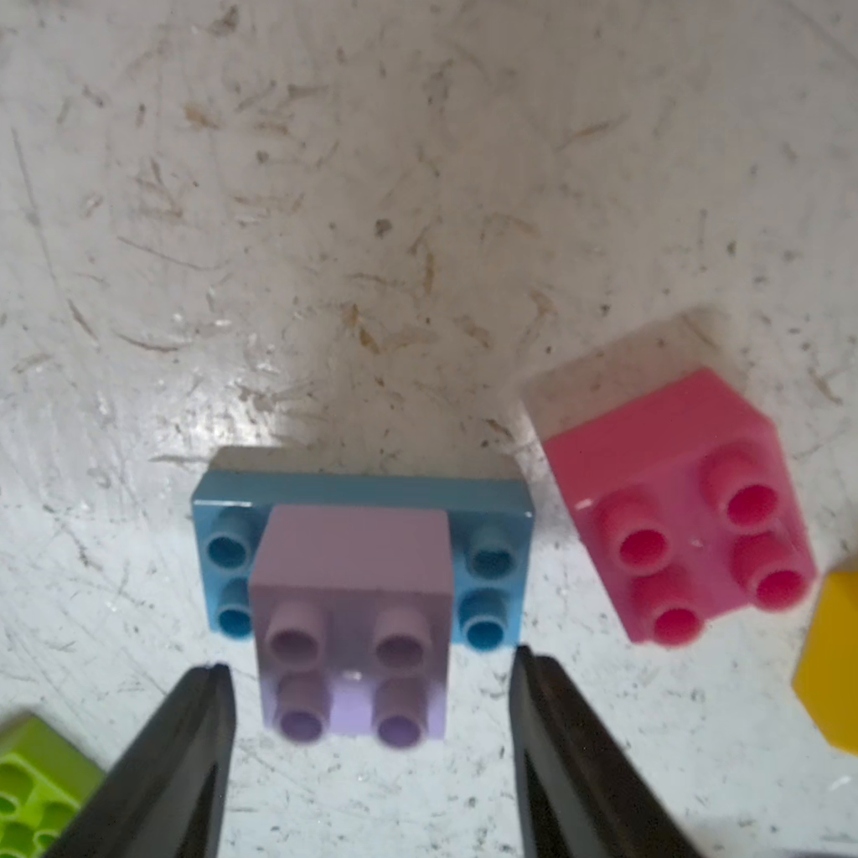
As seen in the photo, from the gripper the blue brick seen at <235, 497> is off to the left.
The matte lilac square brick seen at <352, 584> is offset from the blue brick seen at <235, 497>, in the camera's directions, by 2 cm to the right, 1 cm down and 2 cm back.
